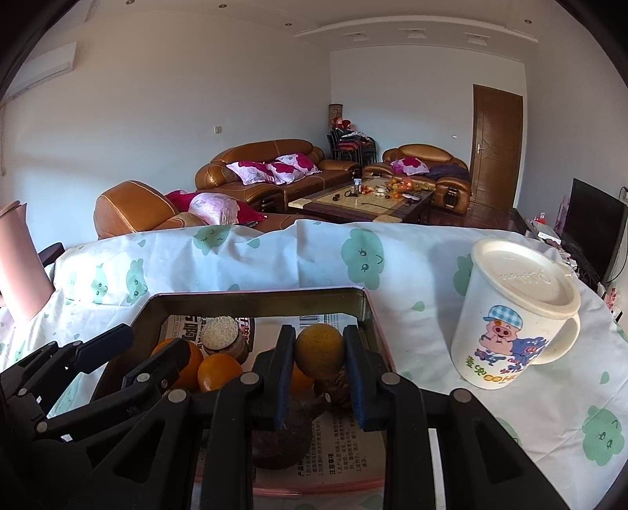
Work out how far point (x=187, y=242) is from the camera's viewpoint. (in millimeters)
Around 252 mm.
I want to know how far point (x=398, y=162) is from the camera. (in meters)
Around 3.087 m.
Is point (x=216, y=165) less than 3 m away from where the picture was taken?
Yes.
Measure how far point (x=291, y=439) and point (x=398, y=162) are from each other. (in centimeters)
Around 361.3 cm.
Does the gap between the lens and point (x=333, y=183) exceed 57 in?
Yes.
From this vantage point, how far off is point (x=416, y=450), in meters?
Around 0.043 m.
